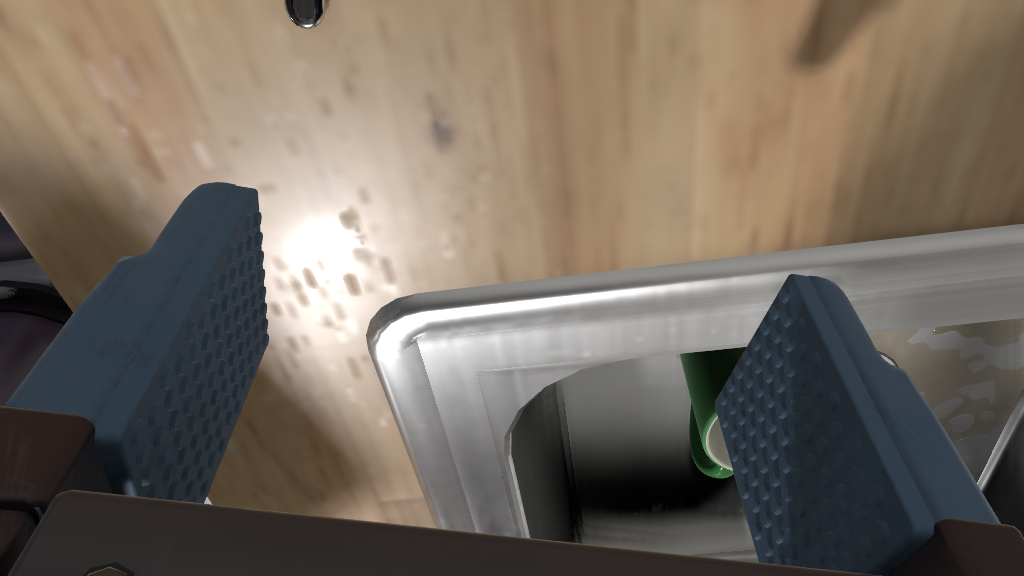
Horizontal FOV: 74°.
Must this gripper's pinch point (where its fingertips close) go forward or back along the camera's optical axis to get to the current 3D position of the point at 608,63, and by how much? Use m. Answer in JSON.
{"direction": "forward", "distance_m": 0.037}

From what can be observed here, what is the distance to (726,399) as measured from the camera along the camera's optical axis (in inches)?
5.60

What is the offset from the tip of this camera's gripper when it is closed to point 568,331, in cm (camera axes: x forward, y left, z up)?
(9.0, -1.8, -1.0)

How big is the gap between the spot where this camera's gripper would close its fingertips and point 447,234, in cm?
7.4

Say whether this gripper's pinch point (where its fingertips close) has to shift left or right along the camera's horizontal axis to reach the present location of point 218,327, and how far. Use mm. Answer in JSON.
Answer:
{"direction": "left", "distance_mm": 45}

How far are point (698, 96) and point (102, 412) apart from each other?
0.150m

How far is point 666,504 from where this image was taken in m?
0.584

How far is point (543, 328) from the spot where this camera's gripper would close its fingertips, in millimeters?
90

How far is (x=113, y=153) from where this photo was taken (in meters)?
0.183

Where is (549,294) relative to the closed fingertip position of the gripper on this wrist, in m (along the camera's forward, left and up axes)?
(0.079, -0.011, 0.002)

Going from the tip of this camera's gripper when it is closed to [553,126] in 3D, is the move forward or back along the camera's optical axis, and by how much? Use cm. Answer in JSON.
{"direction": "forward", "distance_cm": 4.7}

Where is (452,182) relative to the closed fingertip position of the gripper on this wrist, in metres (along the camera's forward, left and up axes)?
(0.058, 0.017, 0.034)

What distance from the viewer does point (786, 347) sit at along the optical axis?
0.121 meters

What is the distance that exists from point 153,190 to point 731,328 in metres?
0.180

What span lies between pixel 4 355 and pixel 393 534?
0.647m

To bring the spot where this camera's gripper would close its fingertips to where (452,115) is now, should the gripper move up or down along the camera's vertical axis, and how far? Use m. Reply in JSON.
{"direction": "up", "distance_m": 0.049}

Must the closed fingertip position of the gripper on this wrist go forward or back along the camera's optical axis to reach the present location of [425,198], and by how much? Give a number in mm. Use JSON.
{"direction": "forward", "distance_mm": 61}

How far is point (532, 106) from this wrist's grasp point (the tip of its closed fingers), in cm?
6.8

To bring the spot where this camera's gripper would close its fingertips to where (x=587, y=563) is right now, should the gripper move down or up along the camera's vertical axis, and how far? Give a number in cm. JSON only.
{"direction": "down", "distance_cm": 2.3}

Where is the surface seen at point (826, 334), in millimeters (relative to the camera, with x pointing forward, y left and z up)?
(112, -52, -8)
